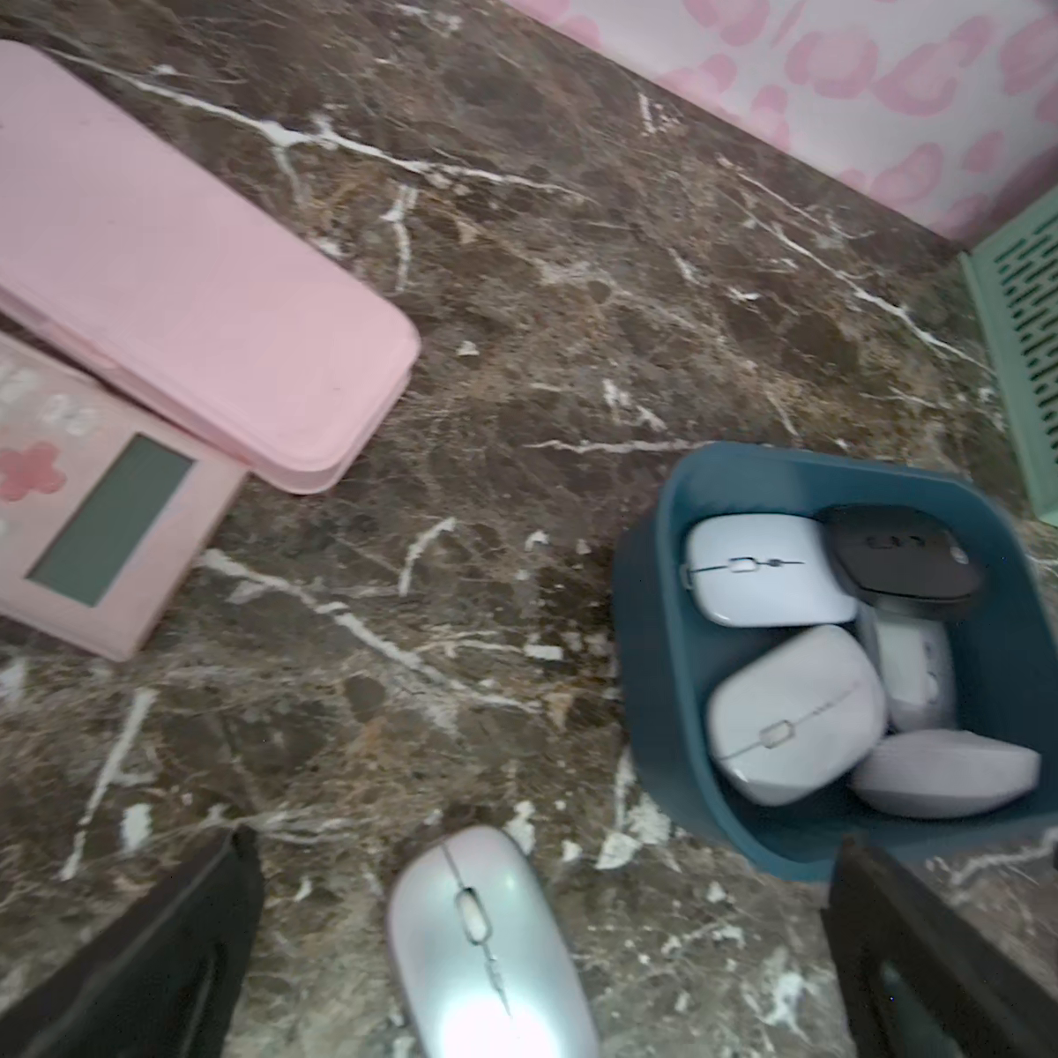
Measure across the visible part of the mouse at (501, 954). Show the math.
Real size ≈ 5.6 cm
Opposite edges: (402, 995), (559, 931)
Apparent size = sqrt((559 - 402)^2 + (995 - 931)^2) = 170 px
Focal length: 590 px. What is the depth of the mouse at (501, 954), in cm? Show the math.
Depth = focal length * real size / apparent size = 590 * 5.6 / 170 = 19.4 cm
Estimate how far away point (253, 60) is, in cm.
32.2
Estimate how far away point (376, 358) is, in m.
0.254
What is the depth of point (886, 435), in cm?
42.7
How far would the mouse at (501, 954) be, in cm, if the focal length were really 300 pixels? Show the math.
Depth = focal length * real size / apparent size = 300 * 5.6 / 170 = 9.9 cm
